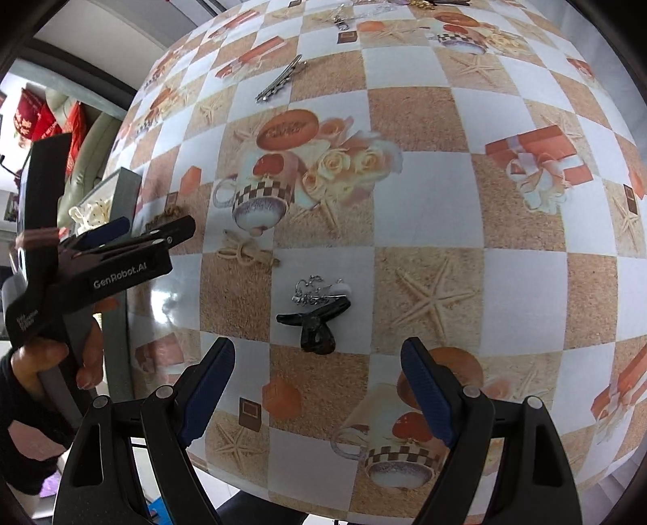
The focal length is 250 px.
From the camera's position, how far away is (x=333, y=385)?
14.3 centimetres

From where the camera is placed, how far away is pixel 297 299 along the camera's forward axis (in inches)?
6.10

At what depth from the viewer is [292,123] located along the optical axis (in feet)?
0.553

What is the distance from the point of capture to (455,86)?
0.126m

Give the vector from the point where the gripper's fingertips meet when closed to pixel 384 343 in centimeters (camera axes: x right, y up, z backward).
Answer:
(3.8, -0.2, -0.6)

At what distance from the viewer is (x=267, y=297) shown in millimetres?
162

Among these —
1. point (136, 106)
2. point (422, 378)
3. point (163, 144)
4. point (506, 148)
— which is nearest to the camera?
point (422, 378)

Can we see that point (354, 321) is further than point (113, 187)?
No

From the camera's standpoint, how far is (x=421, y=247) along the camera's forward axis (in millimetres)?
132

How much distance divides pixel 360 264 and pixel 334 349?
5.3 centimetres

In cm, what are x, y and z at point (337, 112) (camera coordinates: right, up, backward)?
(1.5, 12.2, -15.6)

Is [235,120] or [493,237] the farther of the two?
[235,120]

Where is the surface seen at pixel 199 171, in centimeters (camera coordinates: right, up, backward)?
(-10.9, 9.7, -19.9)

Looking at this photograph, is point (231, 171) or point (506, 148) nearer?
point (506, 148)

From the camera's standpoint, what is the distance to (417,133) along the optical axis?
0.447 ft

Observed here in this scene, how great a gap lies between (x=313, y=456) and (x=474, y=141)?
0.791 feet

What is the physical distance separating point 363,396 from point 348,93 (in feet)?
0.706

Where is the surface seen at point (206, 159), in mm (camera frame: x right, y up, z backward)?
(-103, 108, -197)

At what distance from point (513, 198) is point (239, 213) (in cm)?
19.0

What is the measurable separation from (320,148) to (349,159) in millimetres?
24

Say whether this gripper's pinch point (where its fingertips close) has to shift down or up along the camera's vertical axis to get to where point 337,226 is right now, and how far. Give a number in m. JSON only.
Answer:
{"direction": "up", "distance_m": 0.066}

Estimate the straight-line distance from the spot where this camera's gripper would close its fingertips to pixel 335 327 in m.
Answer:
0.020

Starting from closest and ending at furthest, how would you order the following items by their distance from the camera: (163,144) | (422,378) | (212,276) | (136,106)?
(422,378)
(212,276)
(163,144)
(136,106)

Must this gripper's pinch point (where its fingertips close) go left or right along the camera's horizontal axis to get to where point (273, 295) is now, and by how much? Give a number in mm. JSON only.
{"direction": "left", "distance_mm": 30}

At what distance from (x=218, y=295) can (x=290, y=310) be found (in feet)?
0.202

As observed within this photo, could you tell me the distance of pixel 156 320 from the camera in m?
0.204

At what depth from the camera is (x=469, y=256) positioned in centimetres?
12.2
